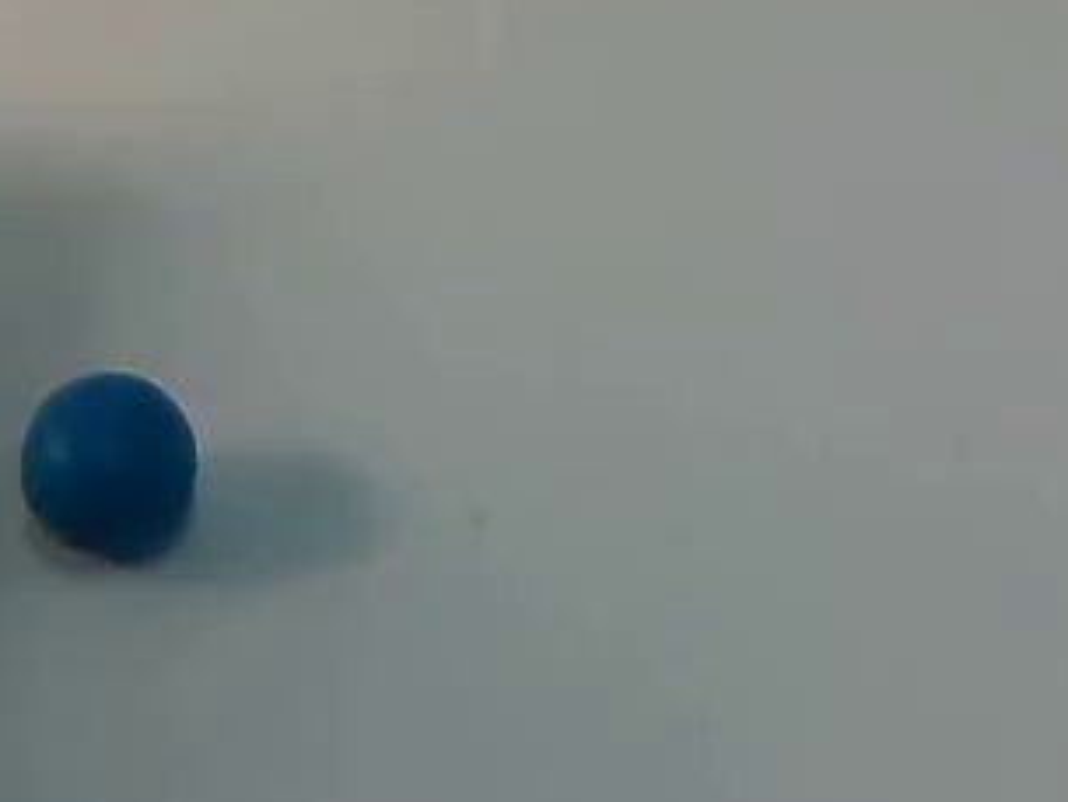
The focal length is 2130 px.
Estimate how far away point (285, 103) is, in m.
0.625
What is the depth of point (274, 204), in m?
0.593
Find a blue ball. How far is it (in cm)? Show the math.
Position in the image: (110, 453)
Edges: (108, 372), (108, 558)
Span in the image = 558 - 372 = 186 px
Real span ~ 4.3 cm
Distance = focal length * real span / span in the image = 2130 * 4.3 / 186 = 49.2 cm
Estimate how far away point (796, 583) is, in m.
0.482
